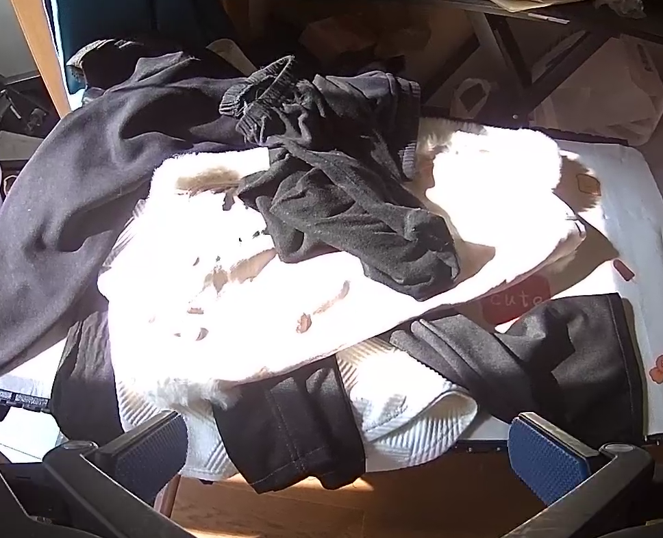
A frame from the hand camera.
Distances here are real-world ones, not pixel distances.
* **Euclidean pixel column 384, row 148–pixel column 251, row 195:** 8 inches
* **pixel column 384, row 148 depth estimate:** 26 inches
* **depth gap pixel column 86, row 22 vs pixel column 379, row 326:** 5 inches
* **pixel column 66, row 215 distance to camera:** 22 inches
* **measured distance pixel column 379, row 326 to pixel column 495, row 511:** 24 inches
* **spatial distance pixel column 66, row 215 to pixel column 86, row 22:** 14 inches
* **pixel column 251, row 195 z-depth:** 23 inches
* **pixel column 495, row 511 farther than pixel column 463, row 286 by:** 13 inches
